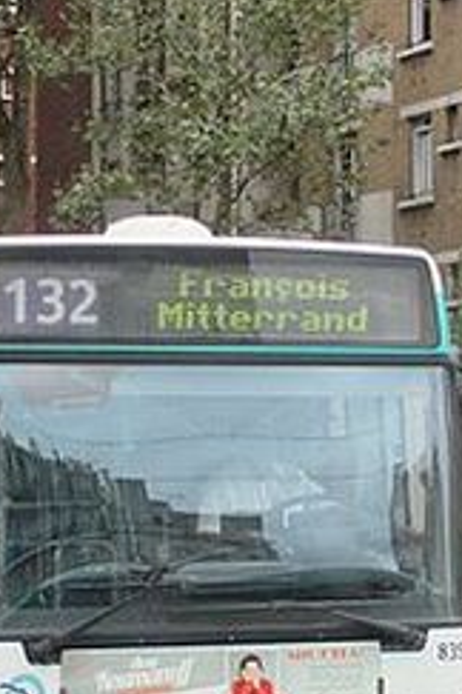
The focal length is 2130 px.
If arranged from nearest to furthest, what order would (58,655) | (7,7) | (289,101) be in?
(58,655)
(289,101)
(7,7)

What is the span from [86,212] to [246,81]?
2892mm

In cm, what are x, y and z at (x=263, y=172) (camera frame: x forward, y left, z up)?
(3054, -46, 248)

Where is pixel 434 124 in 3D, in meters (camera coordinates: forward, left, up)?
(39.56, -3.75, 4.09)

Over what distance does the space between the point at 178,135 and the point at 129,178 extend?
1.02 meters

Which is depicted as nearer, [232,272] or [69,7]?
[232,272]

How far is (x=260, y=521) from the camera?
321 inches

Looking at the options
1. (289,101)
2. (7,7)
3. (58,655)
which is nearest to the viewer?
(58,655)

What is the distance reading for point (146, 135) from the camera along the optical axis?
30311 mm

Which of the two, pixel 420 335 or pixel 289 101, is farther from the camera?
pixel 289 101

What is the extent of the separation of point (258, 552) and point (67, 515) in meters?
0.77

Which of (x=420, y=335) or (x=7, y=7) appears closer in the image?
(x=420, y=335)

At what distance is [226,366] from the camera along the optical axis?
833 centimetres

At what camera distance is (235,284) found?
8461 millimetres

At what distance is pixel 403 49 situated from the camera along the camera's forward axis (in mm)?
40346

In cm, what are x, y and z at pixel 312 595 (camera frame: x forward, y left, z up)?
(819, -31, -96)

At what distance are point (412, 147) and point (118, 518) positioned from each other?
32731 mm

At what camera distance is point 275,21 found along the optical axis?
30.2 m

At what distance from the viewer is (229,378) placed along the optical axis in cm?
831

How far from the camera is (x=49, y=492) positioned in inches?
313

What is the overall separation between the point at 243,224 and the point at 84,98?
19.2 meters

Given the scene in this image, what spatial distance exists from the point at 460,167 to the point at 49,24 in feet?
33.8

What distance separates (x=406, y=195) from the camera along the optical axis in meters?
40.2
